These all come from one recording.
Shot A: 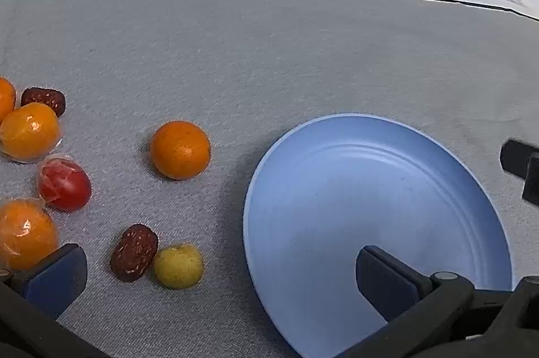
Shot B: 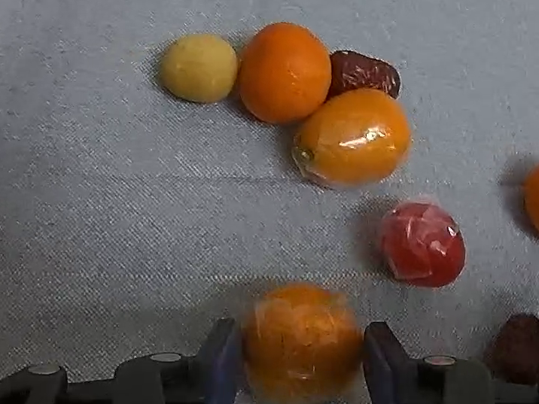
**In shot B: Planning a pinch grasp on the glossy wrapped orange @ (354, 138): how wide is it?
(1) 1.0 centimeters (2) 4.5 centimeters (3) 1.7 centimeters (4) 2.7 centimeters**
(2) 4.5 centimeters

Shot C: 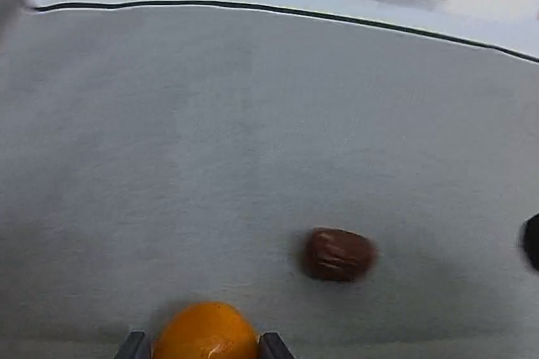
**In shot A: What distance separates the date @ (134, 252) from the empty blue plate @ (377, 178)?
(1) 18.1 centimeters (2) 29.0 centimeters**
(1) 18.1 centimeters

